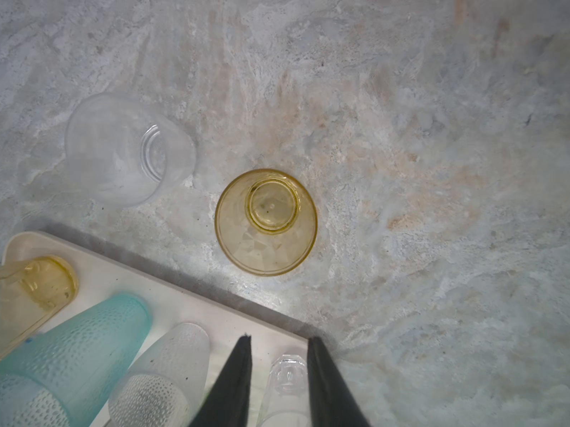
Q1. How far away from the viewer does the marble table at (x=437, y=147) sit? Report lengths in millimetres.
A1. 237 millimetres

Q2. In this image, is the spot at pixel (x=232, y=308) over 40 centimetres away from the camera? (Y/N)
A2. N

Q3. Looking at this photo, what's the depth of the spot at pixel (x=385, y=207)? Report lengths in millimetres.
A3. 249 millimetres

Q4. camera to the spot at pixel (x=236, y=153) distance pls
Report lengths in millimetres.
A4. 245 millimetres

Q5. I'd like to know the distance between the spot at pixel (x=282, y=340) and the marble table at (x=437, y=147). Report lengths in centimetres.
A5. 25.3 centimetres

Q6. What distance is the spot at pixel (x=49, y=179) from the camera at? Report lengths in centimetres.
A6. 25.6 centimetres

